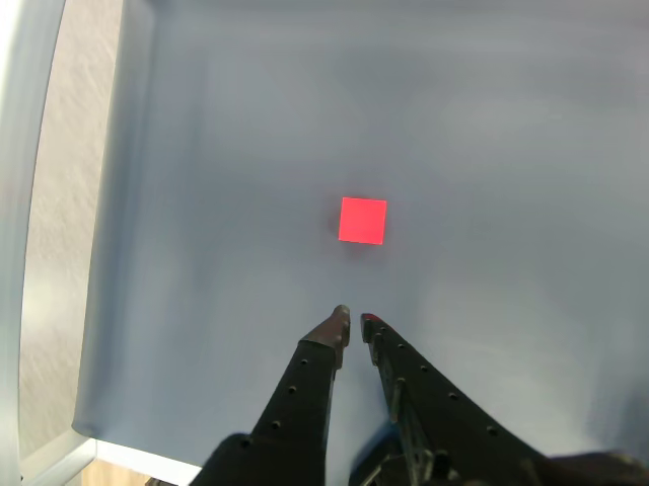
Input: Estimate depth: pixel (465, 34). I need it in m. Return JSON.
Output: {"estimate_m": 0.181}
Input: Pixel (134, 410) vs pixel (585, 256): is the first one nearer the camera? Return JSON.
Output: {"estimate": false}
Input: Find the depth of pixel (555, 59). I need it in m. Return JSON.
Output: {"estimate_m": 0.176}
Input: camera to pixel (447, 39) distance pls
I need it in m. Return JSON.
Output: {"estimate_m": 0.182}
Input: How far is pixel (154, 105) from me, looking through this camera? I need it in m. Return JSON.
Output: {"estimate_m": 0.203}
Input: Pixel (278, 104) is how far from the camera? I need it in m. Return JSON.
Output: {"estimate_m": 0.194}
